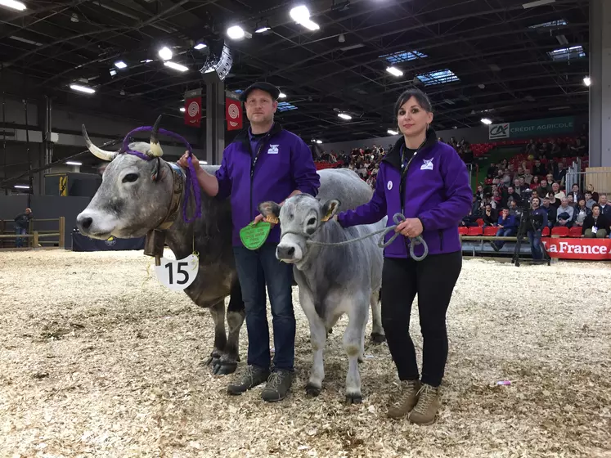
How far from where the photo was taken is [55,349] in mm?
3861

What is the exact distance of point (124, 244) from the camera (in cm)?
1495

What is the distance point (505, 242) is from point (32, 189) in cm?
1929

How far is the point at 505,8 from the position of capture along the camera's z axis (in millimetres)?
12539

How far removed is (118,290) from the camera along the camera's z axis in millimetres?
6984

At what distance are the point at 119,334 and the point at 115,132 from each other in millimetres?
22101

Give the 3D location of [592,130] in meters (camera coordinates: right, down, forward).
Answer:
(8.51, -2.92, 13.15)

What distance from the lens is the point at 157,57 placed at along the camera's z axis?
15414 millimetres

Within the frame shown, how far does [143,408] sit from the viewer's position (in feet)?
8.61

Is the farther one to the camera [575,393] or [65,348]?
[65,348]

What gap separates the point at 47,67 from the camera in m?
18.7

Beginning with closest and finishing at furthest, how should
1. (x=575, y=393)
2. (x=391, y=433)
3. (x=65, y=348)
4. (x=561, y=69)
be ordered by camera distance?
(x=391, y=433), (x=575, y=393), (x=65, y=348), (x=561, y=69)

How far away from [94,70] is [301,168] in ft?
63.0

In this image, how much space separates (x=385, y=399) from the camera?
8.91 ft

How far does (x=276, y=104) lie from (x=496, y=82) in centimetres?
1924

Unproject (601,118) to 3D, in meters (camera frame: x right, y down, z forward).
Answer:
(8.60, -3.19, 12.88)

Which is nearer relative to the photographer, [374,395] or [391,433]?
[391,433]

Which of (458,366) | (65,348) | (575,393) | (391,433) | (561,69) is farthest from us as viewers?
(561,69)

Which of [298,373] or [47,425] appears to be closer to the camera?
[47,425]

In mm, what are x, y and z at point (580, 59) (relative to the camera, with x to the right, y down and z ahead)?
(10529, -6502, 17000)

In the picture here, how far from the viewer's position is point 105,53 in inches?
631

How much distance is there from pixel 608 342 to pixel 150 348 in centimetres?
404

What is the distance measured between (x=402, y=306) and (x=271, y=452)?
1030 millimetres
